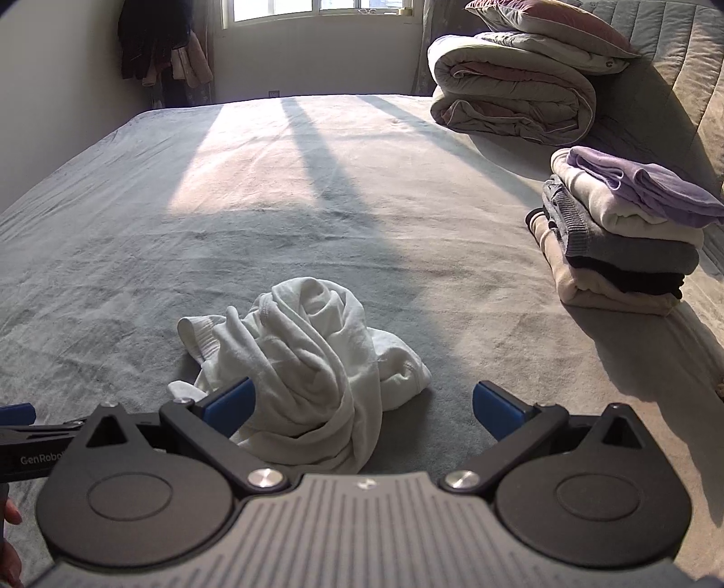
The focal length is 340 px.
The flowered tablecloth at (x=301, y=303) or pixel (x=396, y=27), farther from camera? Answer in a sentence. I don't see any flowered tablecloth in this image.
At which pixel can you see a crumpled white garment, and how far away, in inches? (x=312, y=367), 7.5 in
Let me know the depth of pixel (x=380, y=129). In inches, please. Answer in a sentence. The picture puts pixel (x=380, y=129) at a depth of 30.1 in.
What is the depth value of the grey bed at (x=226, y=235) in inches? Answer in a sentence. Judging by eye, the grey bed at (x=226, y=235) is 15.8 in from the camera.
